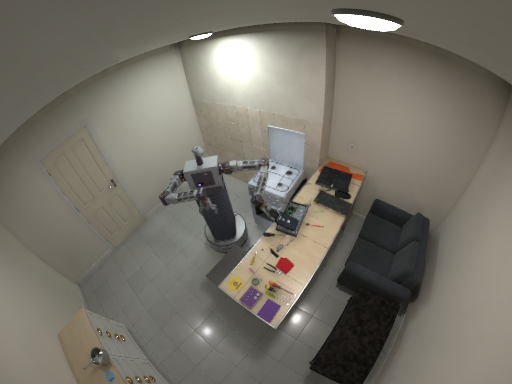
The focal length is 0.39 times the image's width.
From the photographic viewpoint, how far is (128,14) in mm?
176

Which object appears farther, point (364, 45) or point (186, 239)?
point (186, 239)

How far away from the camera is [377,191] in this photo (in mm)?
2318

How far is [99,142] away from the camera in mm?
2110

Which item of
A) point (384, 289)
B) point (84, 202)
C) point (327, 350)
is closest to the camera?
point (327, 350)

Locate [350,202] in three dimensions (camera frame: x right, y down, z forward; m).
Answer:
(0.991, 0.110, 1.947)

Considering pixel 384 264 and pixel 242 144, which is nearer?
pixel 384 264

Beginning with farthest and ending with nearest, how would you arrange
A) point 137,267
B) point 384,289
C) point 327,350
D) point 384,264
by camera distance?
point 137,267 > point 384,264 > point 384,289 > point 327,350

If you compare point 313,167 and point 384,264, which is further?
point 313,167

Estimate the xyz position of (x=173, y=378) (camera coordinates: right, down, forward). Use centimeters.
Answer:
(-96.4, 217.9, 147.8)

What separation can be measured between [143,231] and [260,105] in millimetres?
2787

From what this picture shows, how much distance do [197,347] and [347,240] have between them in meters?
2.426

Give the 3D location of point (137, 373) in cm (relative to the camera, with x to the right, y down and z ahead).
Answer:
(-113.9, 174.4, 111.5)

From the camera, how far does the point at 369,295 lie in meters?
1.614

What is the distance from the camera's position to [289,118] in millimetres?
2163

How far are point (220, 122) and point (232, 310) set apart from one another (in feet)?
8.787

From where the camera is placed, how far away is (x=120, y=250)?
2830 millimetres

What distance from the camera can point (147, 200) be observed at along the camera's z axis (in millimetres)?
3152

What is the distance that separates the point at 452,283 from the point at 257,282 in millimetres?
1797

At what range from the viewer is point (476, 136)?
1.034 m

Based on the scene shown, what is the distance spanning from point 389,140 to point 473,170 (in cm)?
108.6

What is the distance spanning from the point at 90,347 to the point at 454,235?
150.70 inches

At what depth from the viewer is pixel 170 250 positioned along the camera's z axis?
9.157ft
